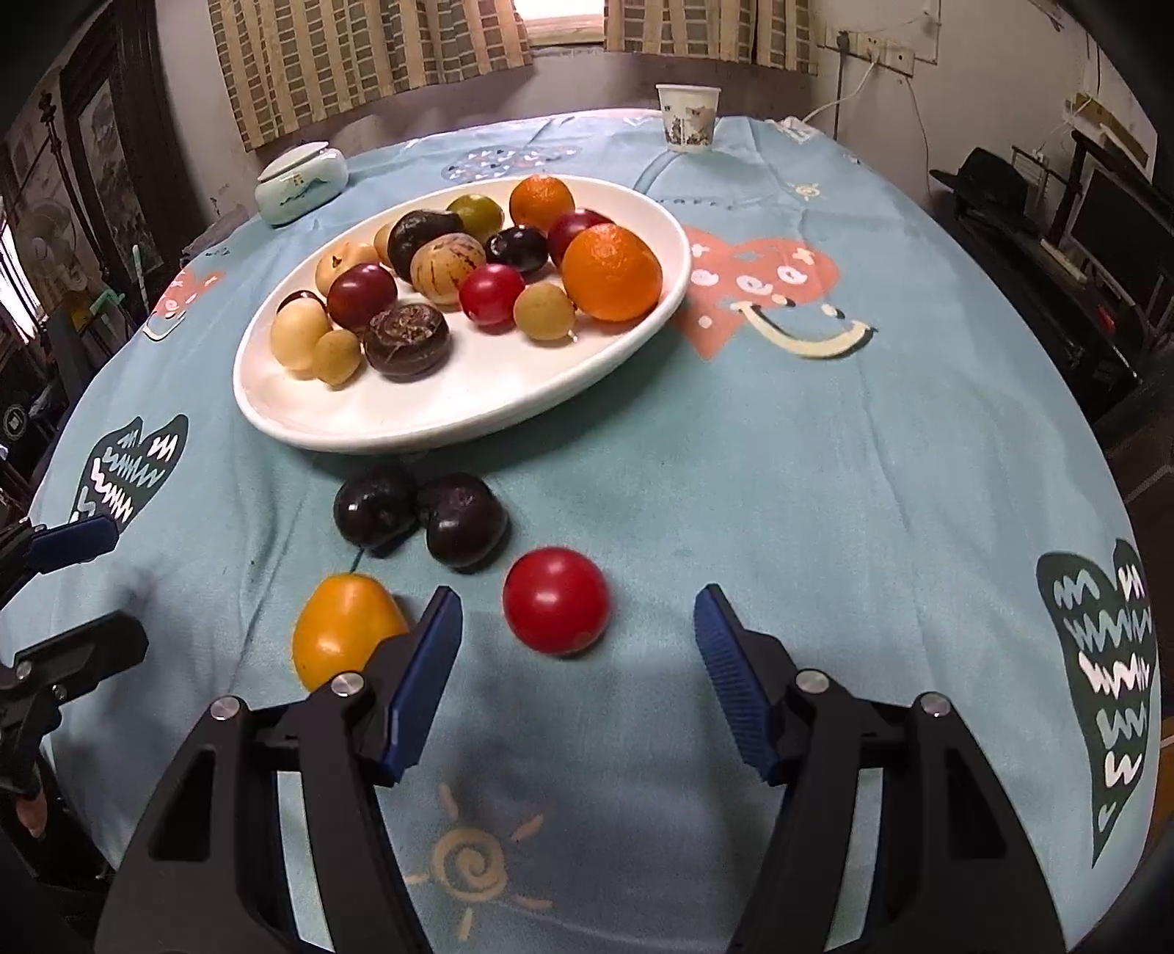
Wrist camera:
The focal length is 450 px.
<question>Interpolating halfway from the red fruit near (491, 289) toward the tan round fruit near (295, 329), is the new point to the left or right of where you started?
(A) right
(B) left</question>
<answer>B</answer>
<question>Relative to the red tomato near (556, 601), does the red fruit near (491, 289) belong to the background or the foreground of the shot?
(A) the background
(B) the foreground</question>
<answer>A</answer>
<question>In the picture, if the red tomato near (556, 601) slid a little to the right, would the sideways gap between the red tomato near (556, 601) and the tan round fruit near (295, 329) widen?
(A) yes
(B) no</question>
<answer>A</answer>
